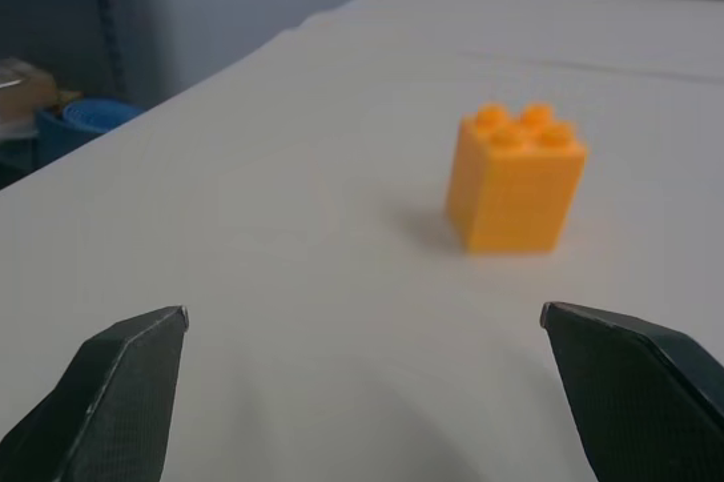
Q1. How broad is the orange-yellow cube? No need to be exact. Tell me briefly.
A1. 43 millimetres, roughly.

